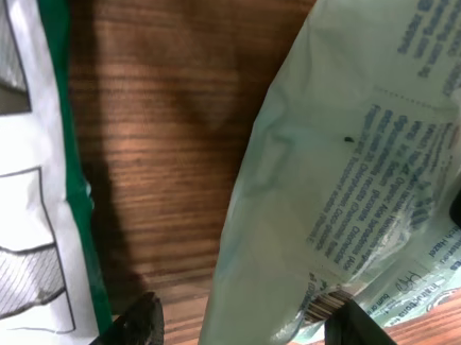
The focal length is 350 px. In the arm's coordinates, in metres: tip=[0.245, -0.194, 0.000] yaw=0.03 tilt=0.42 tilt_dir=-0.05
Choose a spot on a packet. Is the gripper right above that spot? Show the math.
Packet: pixel (425, 82)
Going straight down, the gripper lands at: (242, 310)
Offset right in the image ~ 0.029 m
Offset up in the image ~ 0.062 m
Image right, in the arm's axes = (cos(yaw), sin(yaw)) = (cos(0.03), sin(0.03)) = (1.000, 0.030)
Image up, in the arm's axes = (-sin(yaw), cos(yaw)) = (-0.030, 1.000)
Move = offset right * image right + offset up * image up = 0.029 * (1.000, 0.030) + 0.062 * (-0.030, 1.000) = (0.027, 0.063) m
Target = tip + move = (0.245, -0.194) + (0.027, 0.063) = (0.272, -0.131) m
Distance to move = sqrt(0.027**2 + 0.063**2) = 0.069 m
Lined up (within 0.02 m)? 0.069 >= 0.02, so no
